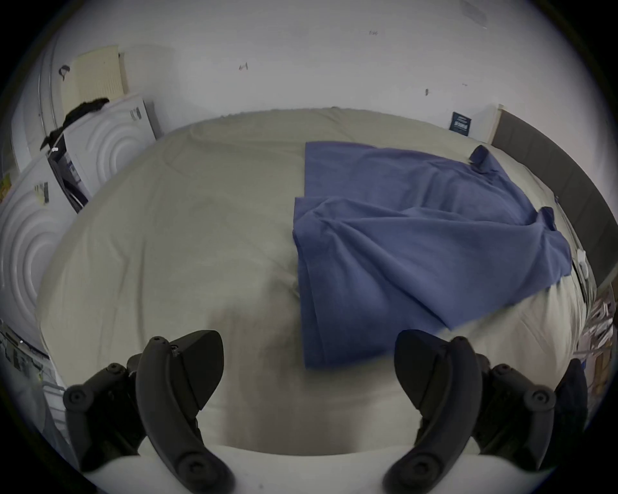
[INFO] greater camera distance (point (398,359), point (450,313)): Point (450,313)
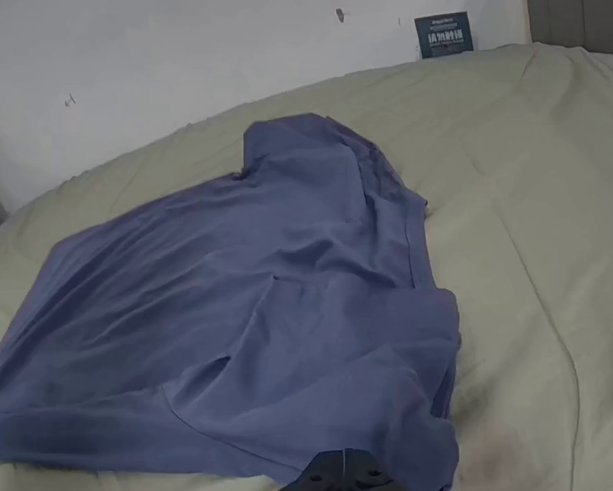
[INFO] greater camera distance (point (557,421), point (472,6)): Point (472,6)
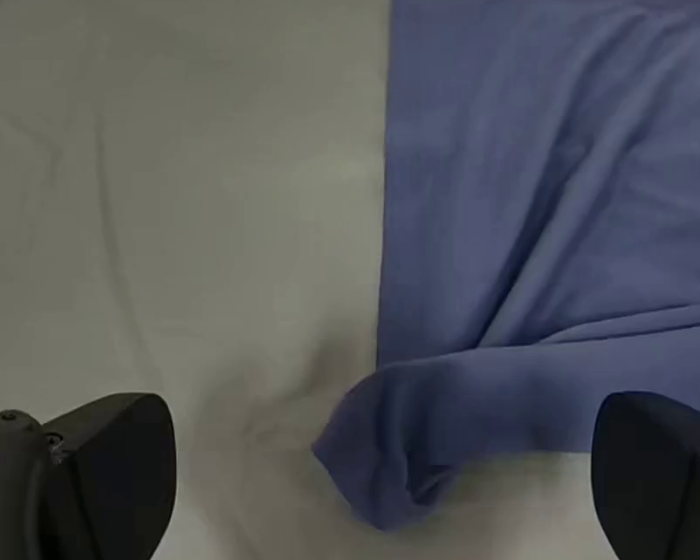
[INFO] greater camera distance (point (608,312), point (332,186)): Point (332,186)
